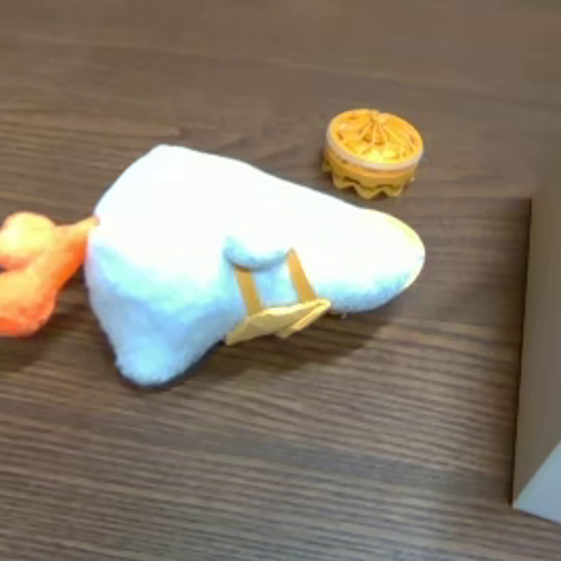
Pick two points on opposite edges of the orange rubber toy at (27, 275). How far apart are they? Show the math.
True size ≈ 4.6 cm
Edge pixels: (2, 334), (50, 223)
Apparent size = √((50 - 2)² + (334 - 223)²) = 121 px
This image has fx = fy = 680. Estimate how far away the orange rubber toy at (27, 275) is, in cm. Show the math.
Distance from the camera = focal length · true size / apparent size = 680 · 4.6 / 121 = 25.9 cm
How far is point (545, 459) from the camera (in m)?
0.220
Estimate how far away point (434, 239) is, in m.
0.342
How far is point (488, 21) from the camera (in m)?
0.526
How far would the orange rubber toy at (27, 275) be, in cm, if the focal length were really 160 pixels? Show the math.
Distance from the camera = focal length · true size / apparent size = 160 · 4.6 / 121 = 6.1 cm
